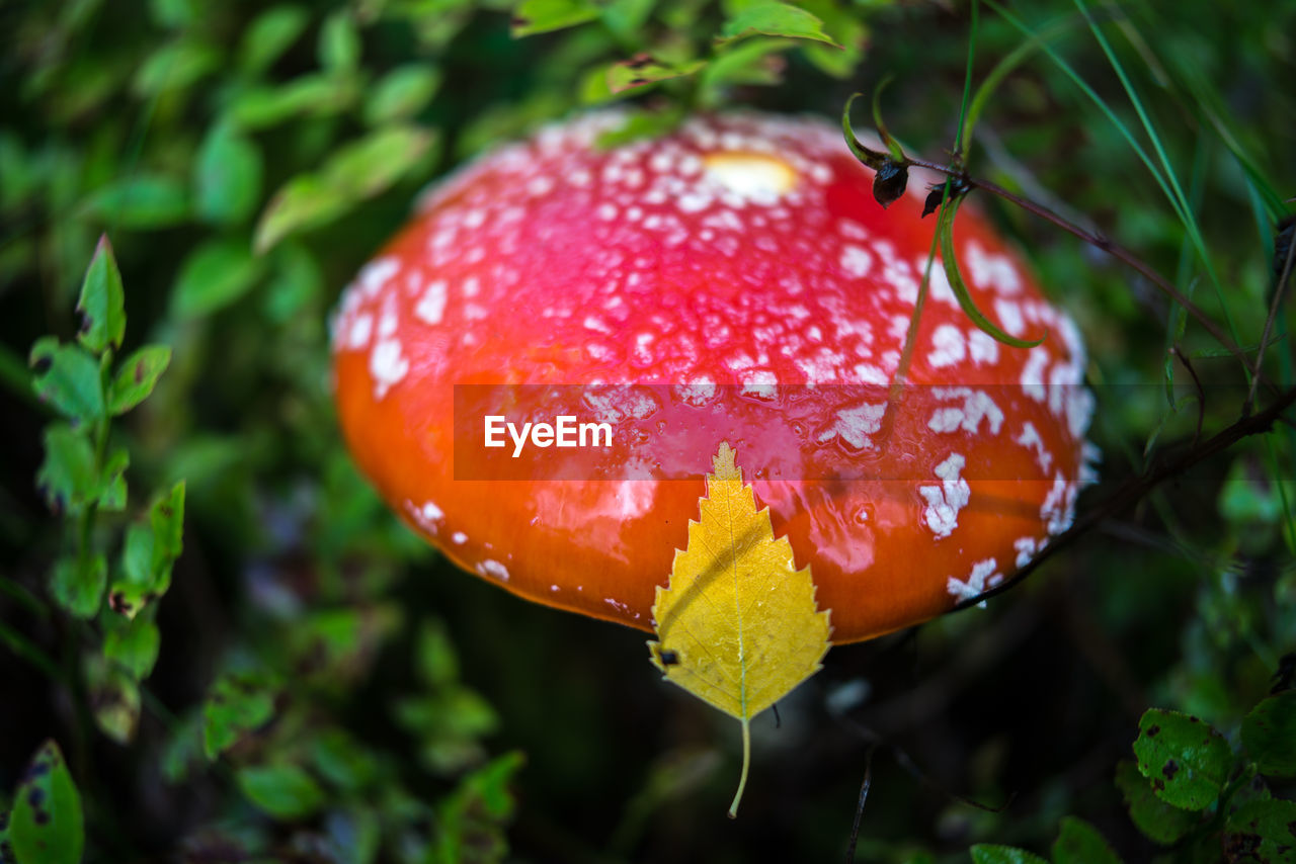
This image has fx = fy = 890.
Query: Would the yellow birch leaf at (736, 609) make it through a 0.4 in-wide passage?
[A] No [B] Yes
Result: A
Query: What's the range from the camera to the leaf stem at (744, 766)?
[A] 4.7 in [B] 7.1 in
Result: A
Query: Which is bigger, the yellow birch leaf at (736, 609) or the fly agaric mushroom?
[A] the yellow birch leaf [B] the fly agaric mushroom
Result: B
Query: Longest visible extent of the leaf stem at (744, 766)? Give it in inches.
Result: 0.5 in
